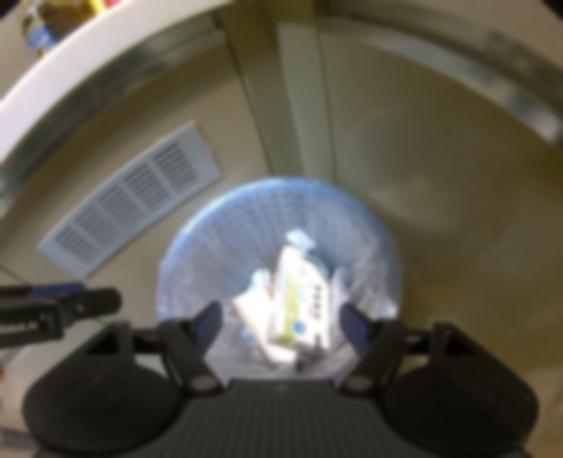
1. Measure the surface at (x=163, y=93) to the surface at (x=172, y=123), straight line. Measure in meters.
~0.032 m
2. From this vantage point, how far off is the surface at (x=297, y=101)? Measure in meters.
~0.246 m
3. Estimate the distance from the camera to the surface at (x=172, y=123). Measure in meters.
~0.213 m
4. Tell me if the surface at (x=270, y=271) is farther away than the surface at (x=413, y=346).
yes
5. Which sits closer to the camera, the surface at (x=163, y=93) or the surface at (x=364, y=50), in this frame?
the surface at (x=364, y=50)
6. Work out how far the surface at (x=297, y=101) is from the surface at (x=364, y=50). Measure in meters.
~0.129 m
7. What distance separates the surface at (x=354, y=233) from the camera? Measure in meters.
~0.272 m
